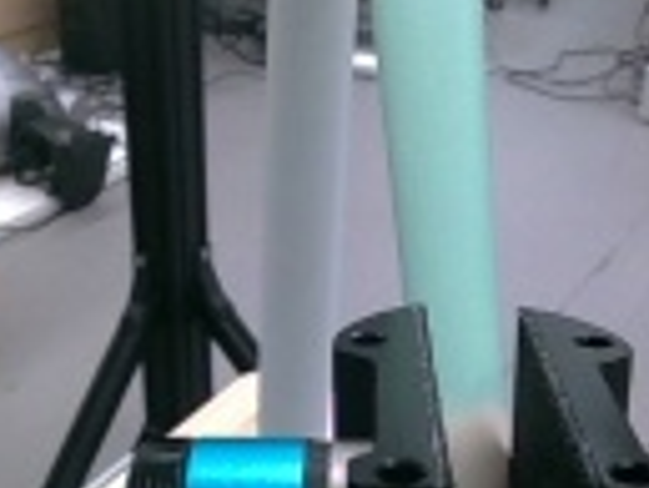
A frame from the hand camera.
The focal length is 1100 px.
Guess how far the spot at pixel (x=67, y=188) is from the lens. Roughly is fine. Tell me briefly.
Close to 8 feet.
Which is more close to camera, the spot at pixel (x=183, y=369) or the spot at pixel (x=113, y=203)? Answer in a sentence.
The spot at pixel (x=183, y=369) is closer to the camera.
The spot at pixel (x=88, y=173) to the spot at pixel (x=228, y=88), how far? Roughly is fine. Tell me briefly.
approx 3 feet
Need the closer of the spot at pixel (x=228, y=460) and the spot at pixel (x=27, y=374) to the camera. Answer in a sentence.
The spot at pixel (x=228, y=460) is closer.
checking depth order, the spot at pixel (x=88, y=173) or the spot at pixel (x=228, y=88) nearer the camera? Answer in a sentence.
The spot at pixel (x=88, y=173) is closer to the camera.
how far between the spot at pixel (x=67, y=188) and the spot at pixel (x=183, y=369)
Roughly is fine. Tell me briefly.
About 4 feet apart.
